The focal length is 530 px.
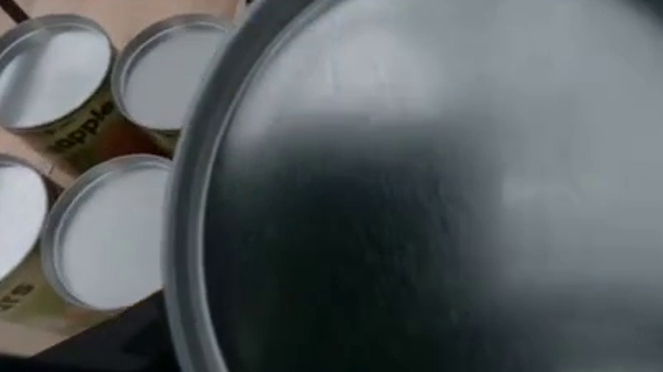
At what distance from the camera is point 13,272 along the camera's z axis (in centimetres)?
23.1

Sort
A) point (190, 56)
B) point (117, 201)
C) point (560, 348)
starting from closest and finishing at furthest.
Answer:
point (560, 348)
point (117, 201)
point (190, 56)

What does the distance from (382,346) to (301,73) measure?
1.54 inches

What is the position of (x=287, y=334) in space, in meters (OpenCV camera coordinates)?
(-0.006, 0.019, 0.071)

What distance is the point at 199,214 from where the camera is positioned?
7.5 centimetres

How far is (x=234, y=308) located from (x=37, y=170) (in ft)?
0.70

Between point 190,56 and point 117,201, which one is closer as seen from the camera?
point 117,201

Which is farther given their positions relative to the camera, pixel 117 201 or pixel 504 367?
pixel 117 201

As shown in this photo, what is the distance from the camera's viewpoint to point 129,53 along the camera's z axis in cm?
27.1

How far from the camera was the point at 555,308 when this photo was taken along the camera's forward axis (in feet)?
0.22

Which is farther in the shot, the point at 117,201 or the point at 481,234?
the point at 117,201

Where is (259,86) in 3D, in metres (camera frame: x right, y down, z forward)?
(-0.010, -0.014, 0.077)

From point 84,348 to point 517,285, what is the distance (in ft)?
0.17

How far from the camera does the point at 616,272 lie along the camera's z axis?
66 mm

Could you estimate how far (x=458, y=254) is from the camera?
0.230 feet

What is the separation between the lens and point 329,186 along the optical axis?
74 mm

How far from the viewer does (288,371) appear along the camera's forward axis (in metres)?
0.07

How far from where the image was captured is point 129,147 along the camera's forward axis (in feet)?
0.96

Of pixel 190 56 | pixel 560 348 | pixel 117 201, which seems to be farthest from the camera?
pixel 190 56

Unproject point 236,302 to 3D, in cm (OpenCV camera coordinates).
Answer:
(-1.2, 1.5, 7.2)

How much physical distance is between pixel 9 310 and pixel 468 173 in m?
0.24

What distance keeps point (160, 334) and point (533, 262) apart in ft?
0.16

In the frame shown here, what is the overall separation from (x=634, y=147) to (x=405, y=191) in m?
0.03
